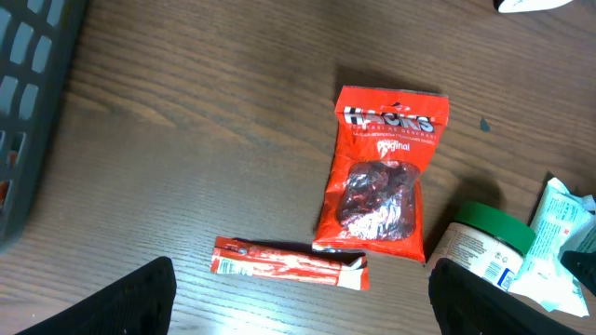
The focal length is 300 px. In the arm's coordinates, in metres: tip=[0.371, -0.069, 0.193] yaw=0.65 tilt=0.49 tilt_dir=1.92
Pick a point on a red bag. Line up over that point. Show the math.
Red bag: pixel (392, 120)
Spot straight below the gripper: (266, 203)
Gap right in the picture ≈ 0.112 m
Gap up in the picture ≈ 0.079 m
Picture right, in the arm's axes = (cos(yaw), sin(yaw)) = (cos(0.65), sin(0.65)) = (0.796, 0.605)
Picture up, in the arm's axes = (-sin(yaw), cos(yaw)) = (-0.605, 0.796)
Move = gap right * picture right + gap up * picture up = 0.112 * (0.796, 0.605) + 0.079 * (-0.605, 0.796) = (0.041, 0.131) m
Target = tip + move = (0.371, -0.069) + (0.041, 0.131) = (0.412, 0.062) m
Length of the move = sqrt(0.041^2 + 0.131^2) = 0.137 m
Already lined up (within 0.02 m)? 0.137 >= 0.02, so no
